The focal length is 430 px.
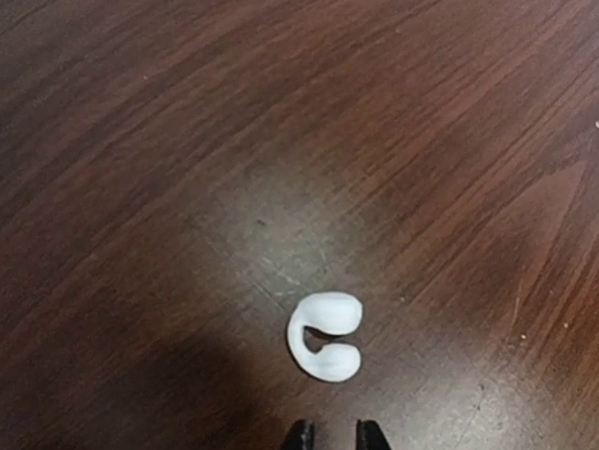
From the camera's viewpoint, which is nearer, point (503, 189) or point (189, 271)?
point (189, 271)

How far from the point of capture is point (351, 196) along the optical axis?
149 mm

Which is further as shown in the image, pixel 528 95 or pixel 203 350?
pixel 528 95

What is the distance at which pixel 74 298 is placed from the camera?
129mm

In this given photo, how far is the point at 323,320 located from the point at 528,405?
9.0cm

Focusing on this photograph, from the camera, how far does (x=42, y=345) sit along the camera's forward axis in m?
0.123

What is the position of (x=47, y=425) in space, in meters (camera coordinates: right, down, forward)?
(-0.085, 0.067, 0.117)

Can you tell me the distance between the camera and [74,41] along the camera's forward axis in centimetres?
14.9

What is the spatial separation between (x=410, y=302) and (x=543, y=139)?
0.098 m

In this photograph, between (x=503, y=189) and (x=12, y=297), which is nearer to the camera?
(x=12, y=297)

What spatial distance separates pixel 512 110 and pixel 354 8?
8.3 centimetres

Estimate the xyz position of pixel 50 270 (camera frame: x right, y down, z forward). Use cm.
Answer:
(-8.5, 1.6, 12.9)

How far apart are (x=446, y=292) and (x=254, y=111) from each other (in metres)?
0.094

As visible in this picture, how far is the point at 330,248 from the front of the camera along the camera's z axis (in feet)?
0.471

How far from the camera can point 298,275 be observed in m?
0.140

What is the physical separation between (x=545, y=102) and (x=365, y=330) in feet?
0.443

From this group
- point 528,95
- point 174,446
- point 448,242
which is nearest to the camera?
point 174,446

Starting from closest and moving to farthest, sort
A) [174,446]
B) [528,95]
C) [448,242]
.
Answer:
[174,446]
[448,242]
[528,95]

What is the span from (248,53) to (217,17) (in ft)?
0.075

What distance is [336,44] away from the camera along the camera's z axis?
0.163m

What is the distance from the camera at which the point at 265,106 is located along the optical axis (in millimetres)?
152

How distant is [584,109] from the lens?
176 mm

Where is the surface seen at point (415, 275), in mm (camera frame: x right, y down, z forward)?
(40, 18, 145)
